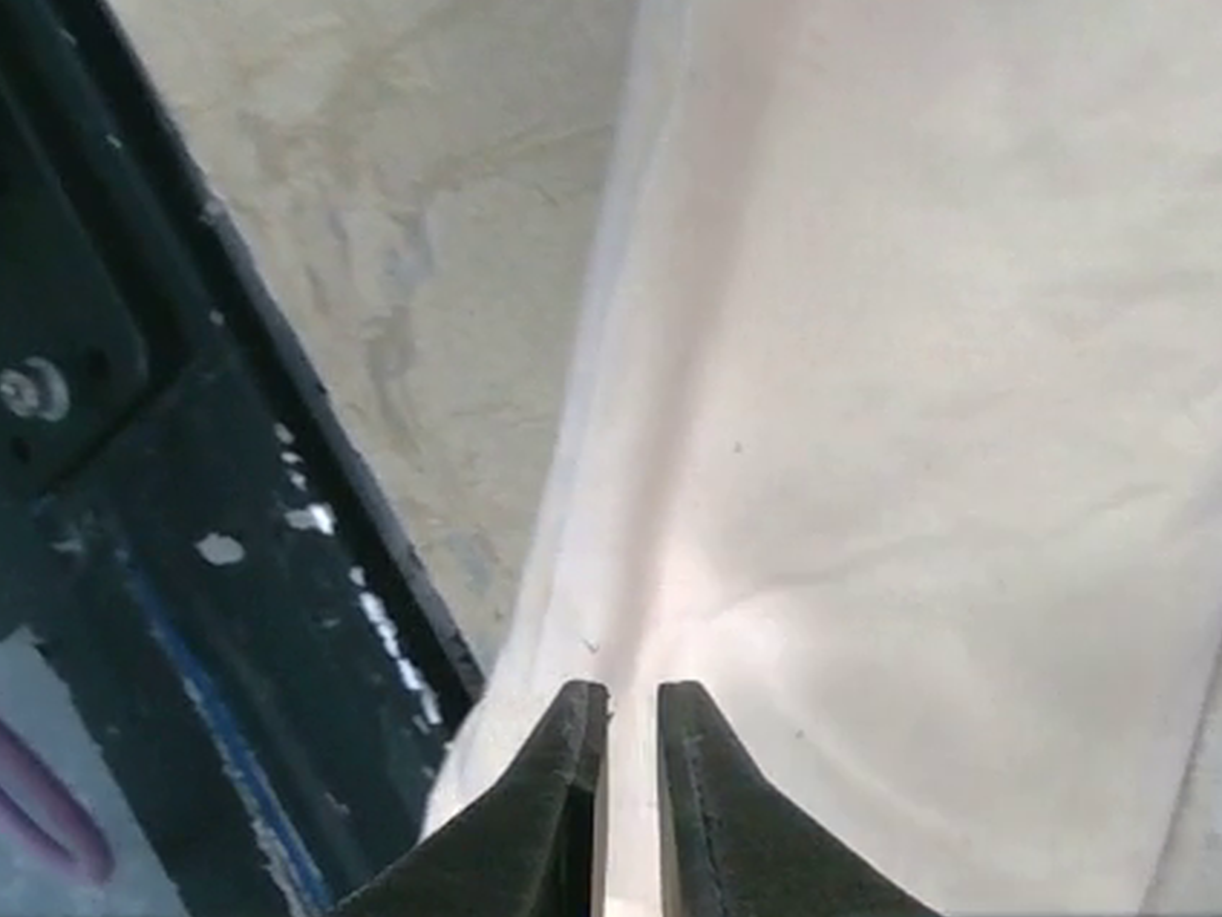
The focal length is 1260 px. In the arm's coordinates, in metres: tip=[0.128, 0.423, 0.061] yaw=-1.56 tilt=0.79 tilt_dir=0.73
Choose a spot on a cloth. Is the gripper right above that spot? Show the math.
Cloth: pixel (1007, 102)
Where the gripper would land: (801, 599)
Gap right in the image ≈ 0.024 m
Gap up in the image ≈ 0.069 m
Image right, in the arm's axes = (cos(yaw), sin(yaw)) = (cos(-1.56), sin(-1.56)) = (0.011, -1.000)
Image up, in the arm's axes = (-sin(yaw), cos(yaw)) = (1.000, 0.011)
Move = gap right × image right + gap up × image up = 0.024 × (0.011, -1.000) + 0.069 × (1.000, 0.011) = (0.069, -0.023) m
Goal = tip + move = (0.128, 0.423) + (0.069, -0.023) = (0.197, 0.400) m
Length of the move = √(0.069² + (-0.023)²) = 0.073 m
Lined up (within 0.02 m)? 0.073 ≥ 0.02, so no
